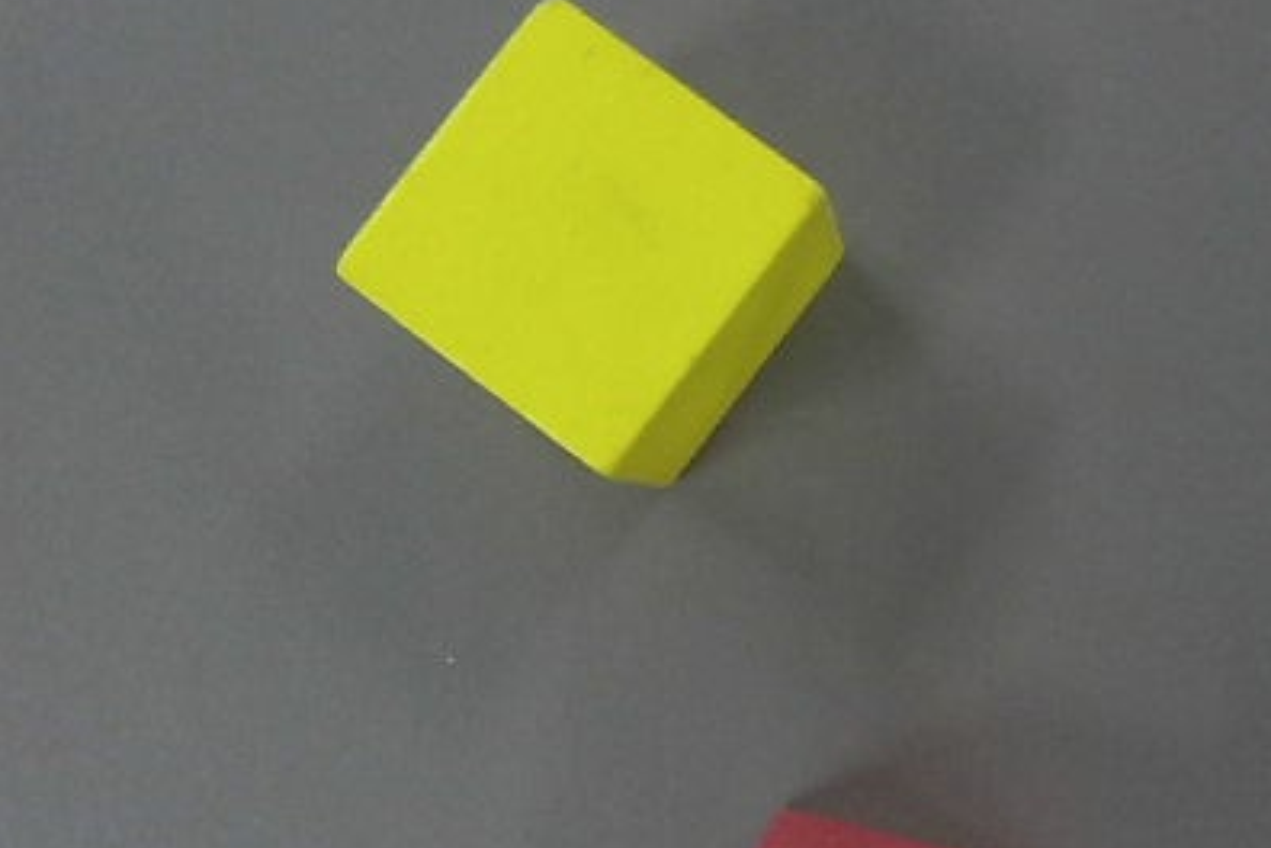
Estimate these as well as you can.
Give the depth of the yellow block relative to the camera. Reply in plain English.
In camera coordinates, the yellow block has a depth of 8.3 inches.

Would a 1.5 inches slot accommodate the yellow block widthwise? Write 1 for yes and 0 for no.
0

